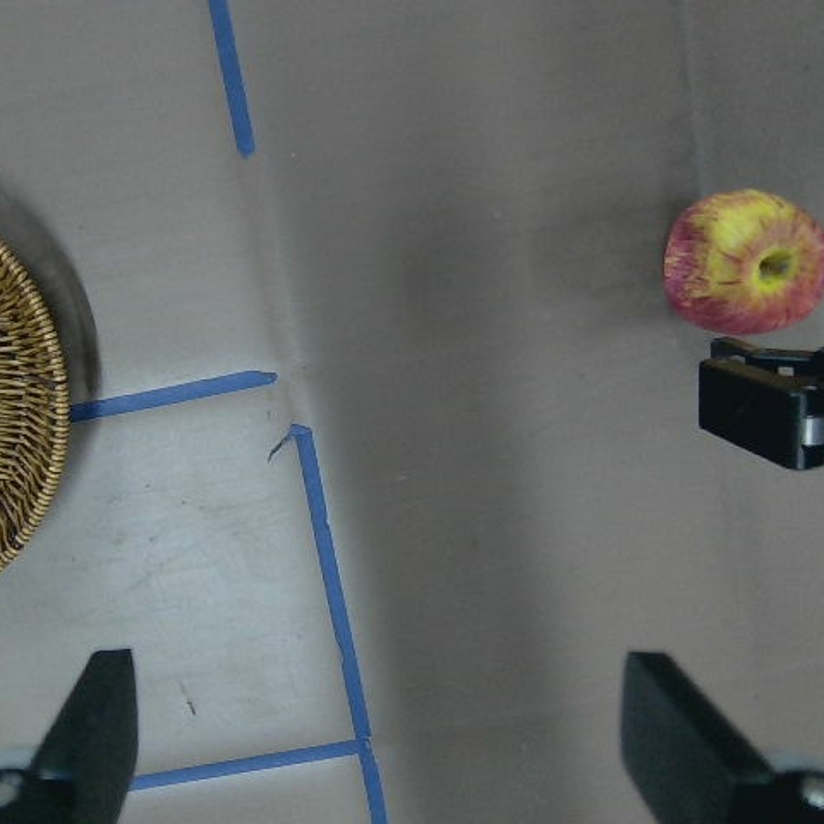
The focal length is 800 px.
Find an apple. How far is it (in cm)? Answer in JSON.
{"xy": [747, 256], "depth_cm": 37.3}
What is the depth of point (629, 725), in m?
0.13
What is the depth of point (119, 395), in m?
0.46
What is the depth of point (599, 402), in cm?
45.7
